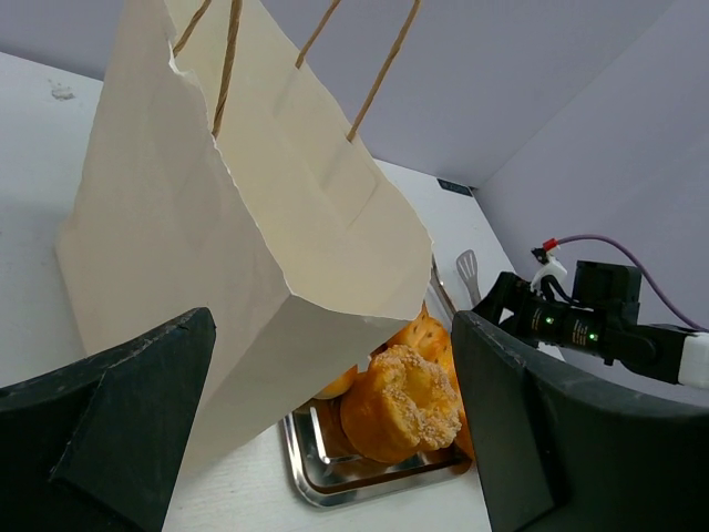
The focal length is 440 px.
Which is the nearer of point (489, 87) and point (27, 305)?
point (27, 305)

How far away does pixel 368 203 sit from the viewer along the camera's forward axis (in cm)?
26.6

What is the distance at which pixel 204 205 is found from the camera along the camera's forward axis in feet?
0.678

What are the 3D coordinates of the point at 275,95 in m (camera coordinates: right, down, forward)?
(-0.051, -0.126, 0.314)

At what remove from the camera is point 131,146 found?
275mm

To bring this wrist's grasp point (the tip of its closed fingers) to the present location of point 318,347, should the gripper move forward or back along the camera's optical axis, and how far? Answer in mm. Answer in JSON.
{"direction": "forward", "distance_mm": 48}

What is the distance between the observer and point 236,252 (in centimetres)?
19.0

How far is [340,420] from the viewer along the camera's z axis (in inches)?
19.63

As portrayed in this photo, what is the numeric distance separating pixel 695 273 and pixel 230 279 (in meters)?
0.822

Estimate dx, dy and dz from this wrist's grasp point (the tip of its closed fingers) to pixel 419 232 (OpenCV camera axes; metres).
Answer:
(0.045, -0.037, 0.089)

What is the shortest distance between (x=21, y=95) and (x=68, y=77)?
0.257ft

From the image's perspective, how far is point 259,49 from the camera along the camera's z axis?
315 millimetres

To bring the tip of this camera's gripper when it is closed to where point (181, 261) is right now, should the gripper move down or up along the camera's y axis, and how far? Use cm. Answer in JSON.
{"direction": "up", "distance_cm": 2.2}

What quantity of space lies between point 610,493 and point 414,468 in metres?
0.496

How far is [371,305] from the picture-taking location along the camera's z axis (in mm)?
255

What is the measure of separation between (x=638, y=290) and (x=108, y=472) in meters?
0.604

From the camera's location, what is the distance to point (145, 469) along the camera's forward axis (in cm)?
10.4

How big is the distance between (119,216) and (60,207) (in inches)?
9.28

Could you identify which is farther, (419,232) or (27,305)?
(27,305)

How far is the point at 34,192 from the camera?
464 millimetres

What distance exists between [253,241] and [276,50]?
0.192 m

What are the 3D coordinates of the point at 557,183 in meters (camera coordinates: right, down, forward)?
(0.451, -0.185, 0.921)

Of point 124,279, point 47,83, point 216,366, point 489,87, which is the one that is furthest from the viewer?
point 489,87

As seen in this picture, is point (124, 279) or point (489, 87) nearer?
point (124, 279)

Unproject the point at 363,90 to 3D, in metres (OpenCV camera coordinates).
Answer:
(0.031, -0.314, 0.758)

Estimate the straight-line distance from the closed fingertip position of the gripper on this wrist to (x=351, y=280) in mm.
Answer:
127

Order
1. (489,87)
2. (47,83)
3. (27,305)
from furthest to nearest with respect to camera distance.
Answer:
(489,87)
(47,83)
(27,305)
